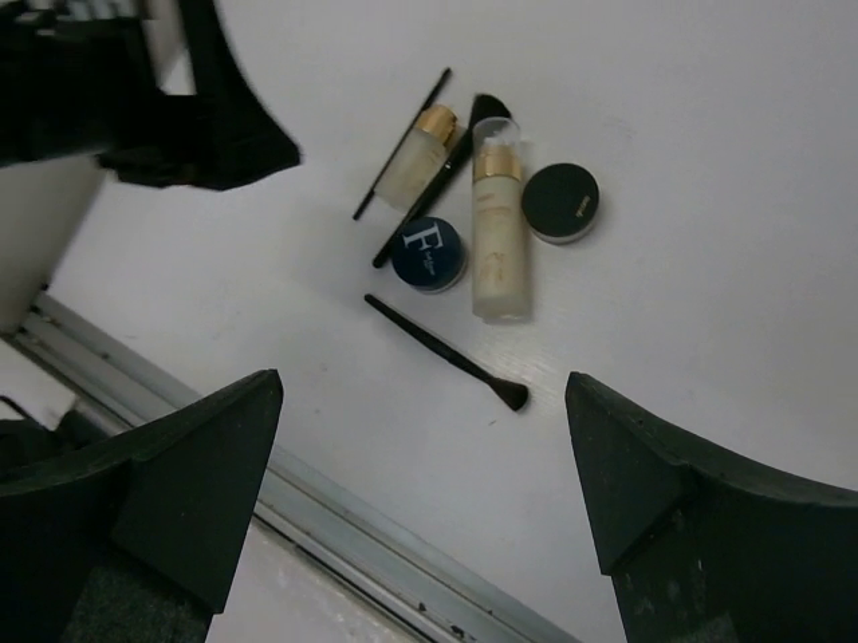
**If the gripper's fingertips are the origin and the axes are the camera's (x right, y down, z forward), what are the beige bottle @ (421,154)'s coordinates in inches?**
(-0.5, -6.5, 12.8)

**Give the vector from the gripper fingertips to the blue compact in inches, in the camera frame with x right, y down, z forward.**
(-0.1, -2.9, 11.8)

